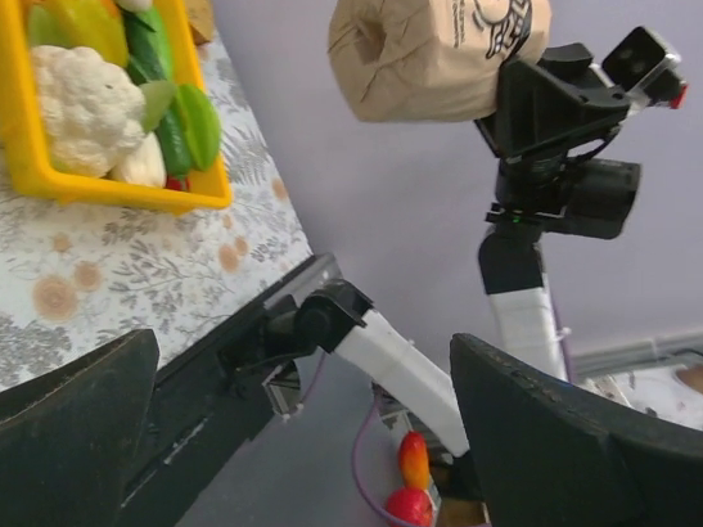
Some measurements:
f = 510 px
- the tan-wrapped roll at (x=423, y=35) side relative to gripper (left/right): right
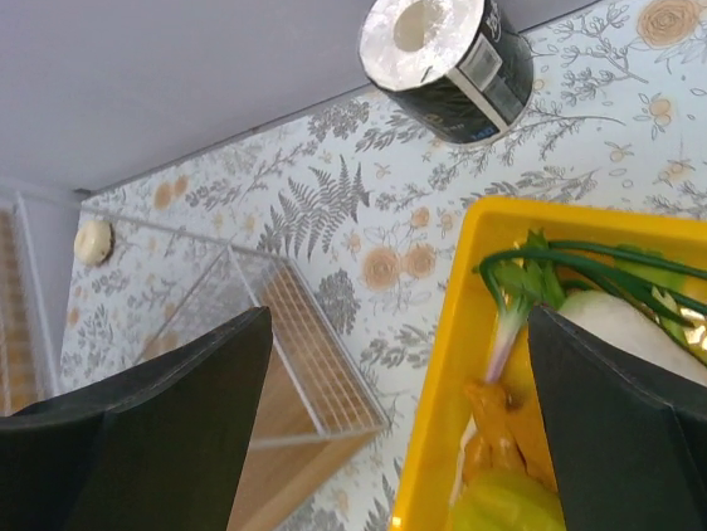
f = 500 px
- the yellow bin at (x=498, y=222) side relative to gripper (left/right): right
